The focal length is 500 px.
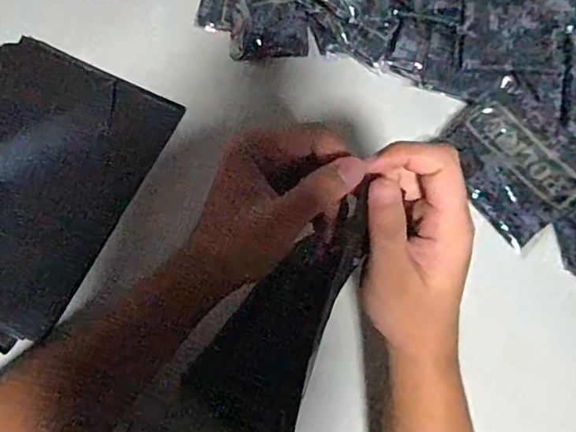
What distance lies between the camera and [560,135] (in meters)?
0.536

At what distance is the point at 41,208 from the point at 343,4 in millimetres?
382

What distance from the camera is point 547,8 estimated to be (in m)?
0.556

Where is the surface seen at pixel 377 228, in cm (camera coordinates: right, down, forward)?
(4.8, 0.6, 29.0)

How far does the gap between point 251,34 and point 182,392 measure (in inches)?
14.48

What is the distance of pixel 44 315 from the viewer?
15.66 inches

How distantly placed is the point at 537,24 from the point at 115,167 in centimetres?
46.1

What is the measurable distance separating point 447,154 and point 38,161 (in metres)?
0.346

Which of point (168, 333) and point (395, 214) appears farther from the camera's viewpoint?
point (168, 333)

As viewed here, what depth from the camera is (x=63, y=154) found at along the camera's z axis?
1.438ft

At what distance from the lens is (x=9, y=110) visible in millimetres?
433

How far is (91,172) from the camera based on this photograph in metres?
0.444

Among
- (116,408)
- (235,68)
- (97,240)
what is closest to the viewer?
(116,408)

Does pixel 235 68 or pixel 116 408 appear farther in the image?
pixel 235 68

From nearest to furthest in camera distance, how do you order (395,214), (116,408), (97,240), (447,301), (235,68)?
(395,214) < (447,301) < (116,408) < (97,240) < (235,68)

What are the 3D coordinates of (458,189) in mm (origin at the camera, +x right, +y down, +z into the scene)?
(90, -16, 289)

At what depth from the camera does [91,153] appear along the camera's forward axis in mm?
448

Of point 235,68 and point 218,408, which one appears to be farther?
point 235,68

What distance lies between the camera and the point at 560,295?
21.45 inches

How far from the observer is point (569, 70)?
56.0 cm

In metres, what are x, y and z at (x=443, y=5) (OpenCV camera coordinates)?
(0.160, -0.223, 0.539)

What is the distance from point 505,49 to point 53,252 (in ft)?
1.617

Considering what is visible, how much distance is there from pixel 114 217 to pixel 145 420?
173mm
